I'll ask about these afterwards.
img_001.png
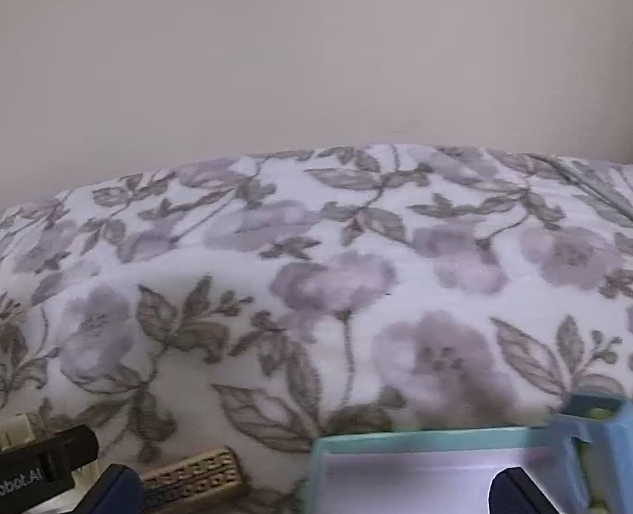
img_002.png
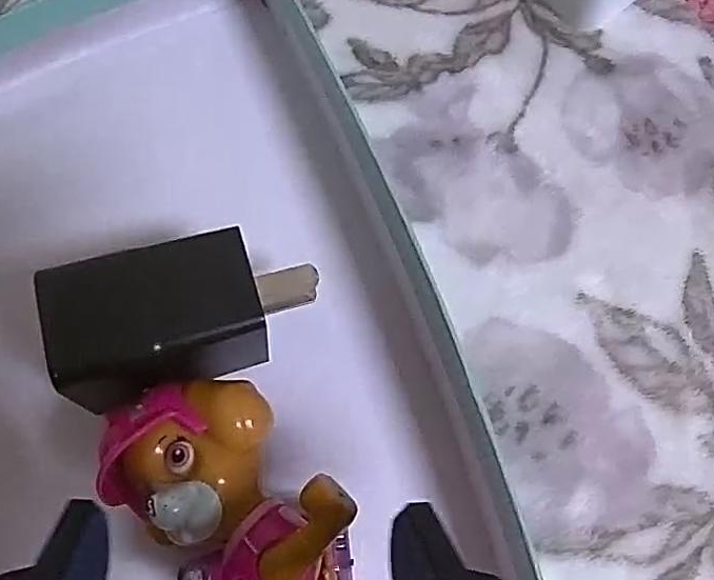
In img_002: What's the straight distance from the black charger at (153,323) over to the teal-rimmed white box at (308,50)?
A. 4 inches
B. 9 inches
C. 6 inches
A

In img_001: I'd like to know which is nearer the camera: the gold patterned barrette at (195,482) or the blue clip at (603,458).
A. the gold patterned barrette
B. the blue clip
B

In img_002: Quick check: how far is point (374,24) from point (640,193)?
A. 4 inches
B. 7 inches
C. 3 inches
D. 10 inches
A

